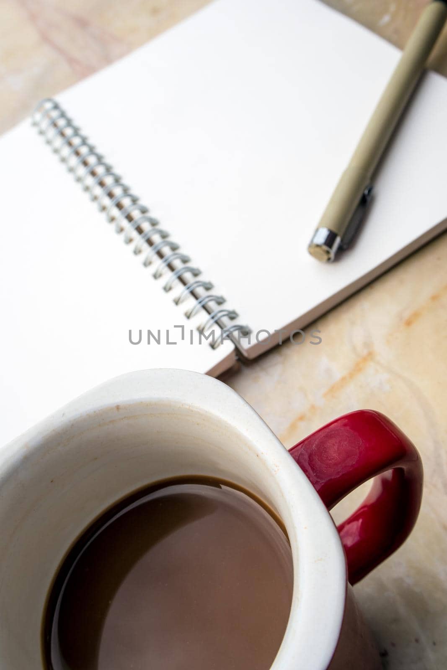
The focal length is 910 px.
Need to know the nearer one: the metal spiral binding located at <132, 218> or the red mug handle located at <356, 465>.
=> red mug handle
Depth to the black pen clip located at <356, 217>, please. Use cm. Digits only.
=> 37.4
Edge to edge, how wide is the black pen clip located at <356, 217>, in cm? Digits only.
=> 0.5
